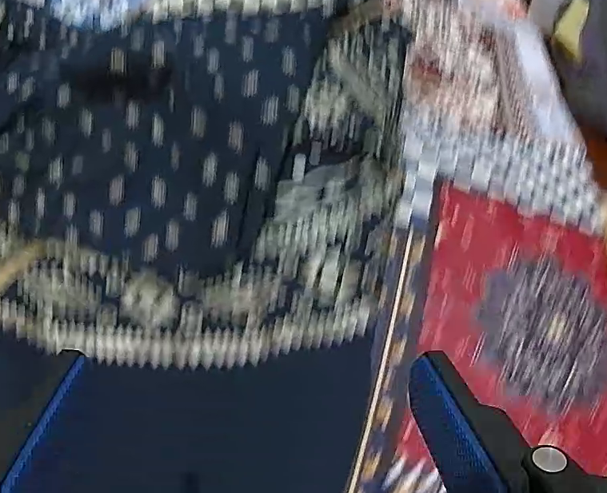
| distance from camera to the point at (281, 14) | 37.1 centimetres |
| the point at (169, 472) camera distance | 20.7 centimetres |
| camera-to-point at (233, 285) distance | 28.1 centimetres |
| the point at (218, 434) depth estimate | 22.5 centimetres |
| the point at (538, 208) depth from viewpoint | 35.6 centimetres |
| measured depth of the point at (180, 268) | 27.8 centimetres |
